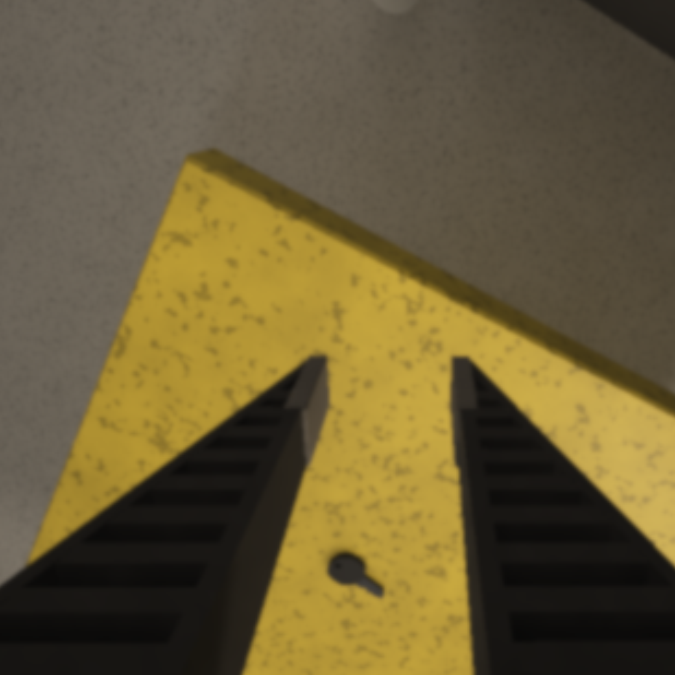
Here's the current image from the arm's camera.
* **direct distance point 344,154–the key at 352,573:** 70.8 centimetres
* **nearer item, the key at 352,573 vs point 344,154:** the key at 352,573
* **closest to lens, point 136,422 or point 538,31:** point 136,422
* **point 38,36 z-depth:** 85.3 centimetres
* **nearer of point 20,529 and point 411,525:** point 411,525
